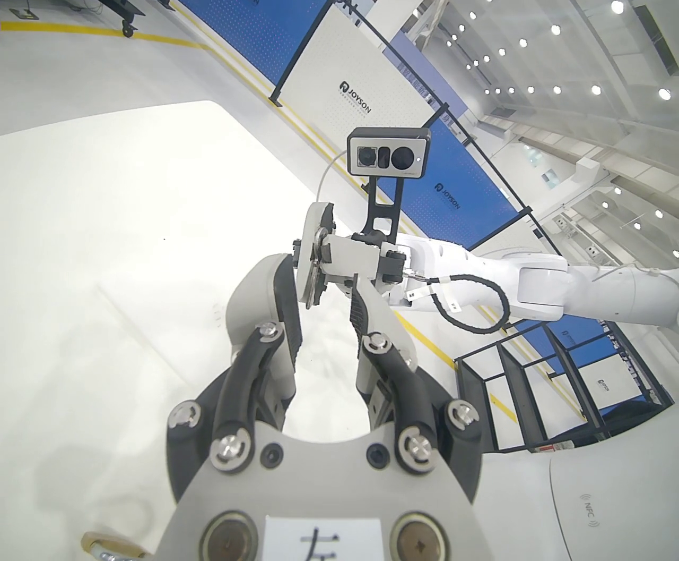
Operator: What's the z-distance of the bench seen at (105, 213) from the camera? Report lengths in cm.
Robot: 28.1 cm
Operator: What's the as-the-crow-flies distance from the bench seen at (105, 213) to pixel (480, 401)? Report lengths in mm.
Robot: 2509 mm
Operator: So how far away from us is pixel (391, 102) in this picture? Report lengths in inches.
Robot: 99.0 in
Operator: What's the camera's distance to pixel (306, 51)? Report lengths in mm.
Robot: 2410 mm
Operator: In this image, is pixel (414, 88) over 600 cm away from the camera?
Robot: No
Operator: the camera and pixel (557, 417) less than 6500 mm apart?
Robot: Yes
